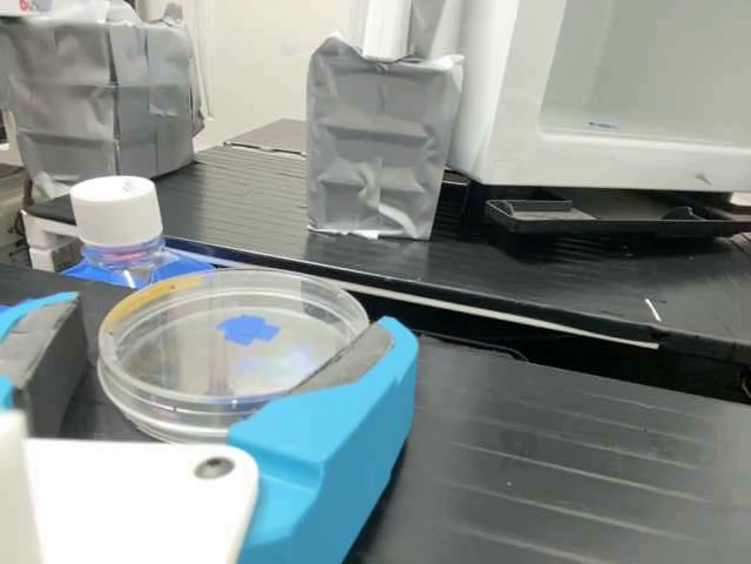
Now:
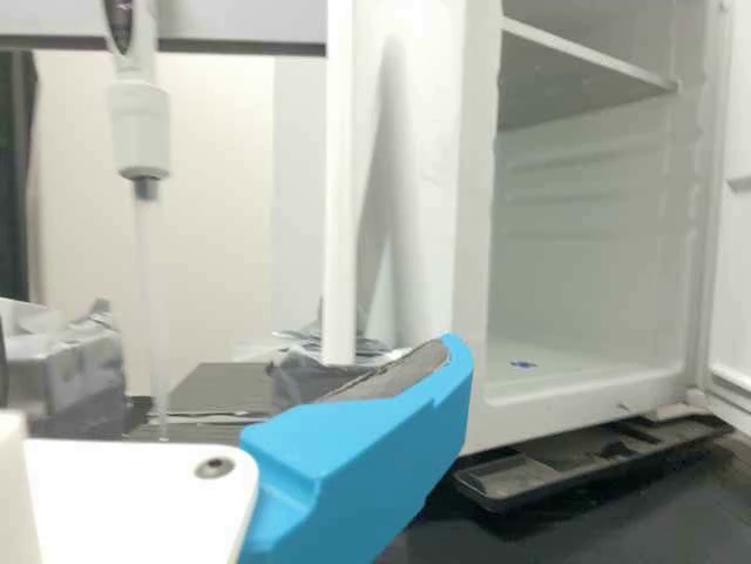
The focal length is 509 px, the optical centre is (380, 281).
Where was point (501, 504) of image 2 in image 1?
[523, 225]
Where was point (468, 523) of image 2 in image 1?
[490, 247]
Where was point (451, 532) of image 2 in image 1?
[470, 250]
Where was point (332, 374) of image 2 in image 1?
[373, 69]
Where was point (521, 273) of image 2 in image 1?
[638, 37]
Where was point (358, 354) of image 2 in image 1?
[406, 60]
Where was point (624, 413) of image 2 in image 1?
[702, 187]
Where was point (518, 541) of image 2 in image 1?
[533, 265]
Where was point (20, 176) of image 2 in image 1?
out of view
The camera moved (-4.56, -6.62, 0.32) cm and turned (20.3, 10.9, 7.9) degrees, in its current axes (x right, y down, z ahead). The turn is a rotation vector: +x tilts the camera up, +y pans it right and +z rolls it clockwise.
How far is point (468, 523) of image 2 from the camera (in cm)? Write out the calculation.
Same point in image 1: (490, 247)
Lens distortion: small
With the camera's turn undone = (490, 247) rotated by (-20.3, -10.9, -7.9) degrees = (400, 422)
Parallax in y = 422 - 523 = -101 px
Pixels from centre = 422 - 281 = 141 px
Depth = (focal length * move down - pixels from centre * move ahead) / parallax = (509 * (-6.62) - 141 * 0.32) / (-101) = (-3369.58 - 45.12) / (-101) = -3414.7 / (-101) = 33.8 cm
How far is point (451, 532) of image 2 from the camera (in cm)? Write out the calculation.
Same point in image 1: (470, 250)
Lens distortion: small
With the camera's turn undone = (470, 250) rotated by (-20.3, -10.9, -7.9) degrees = (381, 428)
Parallax in y = 428 - 532 = -104 px
Pixels from centre = 428 - 281 = 147 px
Depth = (focal length * move down - pixels from centre * move ahead) / parallax = (509 * (-6.62) - 147 * 0.32) / (-104) = (-3369.58 - 47.04) / (-104) = -3416.62 / (-104) = 32.9 cm
